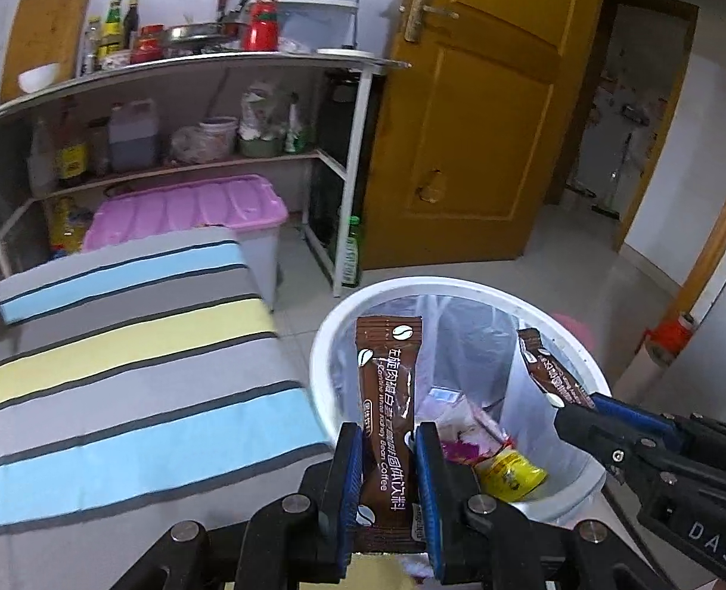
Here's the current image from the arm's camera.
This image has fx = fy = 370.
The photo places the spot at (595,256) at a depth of 1.93 m.
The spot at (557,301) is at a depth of 1.38 m.
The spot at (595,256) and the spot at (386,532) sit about 2.34 m from each other.
